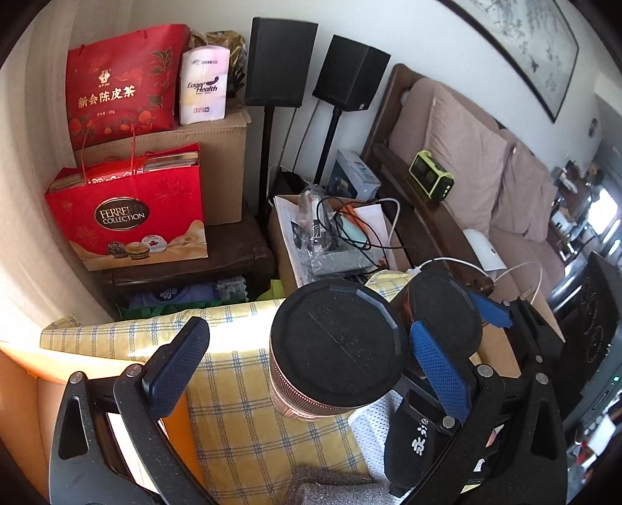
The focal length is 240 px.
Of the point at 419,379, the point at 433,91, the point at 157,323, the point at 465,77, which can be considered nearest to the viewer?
the point at 419,379

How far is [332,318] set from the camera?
10.8 centimetres

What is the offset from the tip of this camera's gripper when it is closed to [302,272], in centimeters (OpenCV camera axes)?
(-1.3, 1.0, 35.4)

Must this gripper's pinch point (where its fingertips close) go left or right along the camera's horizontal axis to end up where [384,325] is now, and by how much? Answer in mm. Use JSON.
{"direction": "right", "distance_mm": 37}

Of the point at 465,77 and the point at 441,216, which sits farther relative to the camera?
the point at 465,77

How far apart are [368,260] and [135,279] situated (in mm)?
519

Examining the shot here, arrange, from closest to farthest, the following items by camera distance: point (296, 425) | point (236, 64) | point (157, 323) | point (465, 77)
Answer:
point (296, 425)
point (157, 323)
point (236, 64)
point (465, 77)

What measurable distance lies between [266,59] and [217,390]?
0.572 metres

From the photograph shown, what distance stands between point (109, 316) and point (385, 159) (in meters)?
0.942

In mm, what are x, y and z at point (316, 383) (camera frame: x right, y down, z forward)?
(3, 54, 86)

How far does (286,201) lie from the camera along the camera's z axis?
23.15 inches

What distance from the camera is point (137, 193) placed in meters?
0.317

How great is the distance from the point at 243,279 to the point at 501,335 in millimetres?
598

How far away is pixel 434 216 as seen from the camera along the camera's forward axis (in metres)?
0.550

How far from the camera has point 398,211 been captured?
68.4cm

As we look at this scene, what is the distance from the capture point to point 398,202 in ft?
2.268

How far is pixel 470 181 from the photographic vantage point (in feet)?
2.376

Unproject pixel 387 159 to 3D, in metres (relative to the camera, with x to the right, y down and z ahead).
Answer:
(0.270, -0.312, 0.757)

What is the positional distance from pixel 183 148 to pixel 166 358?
0.399 metres

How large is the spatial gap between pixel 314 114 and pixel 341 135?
0.171 metres

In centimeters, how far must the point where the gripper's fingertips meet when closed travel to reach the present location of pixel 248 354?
13.9

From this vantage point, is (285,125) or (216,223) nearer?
(216,223)

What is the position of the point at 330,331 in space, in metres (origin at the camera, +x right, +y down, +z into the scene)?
(0.010, 0.037, 0.104)

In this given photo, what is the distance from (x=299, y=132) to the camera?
0.778m

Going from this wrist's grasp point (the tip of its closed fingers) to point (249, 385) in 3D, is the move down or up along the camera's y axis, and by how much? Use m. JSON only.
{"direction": "down", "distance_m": 0.102}

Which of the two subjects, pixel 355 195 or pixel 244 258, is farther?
pixel 355 195

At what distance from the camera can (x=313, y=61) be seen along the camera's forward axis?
23.41 inches
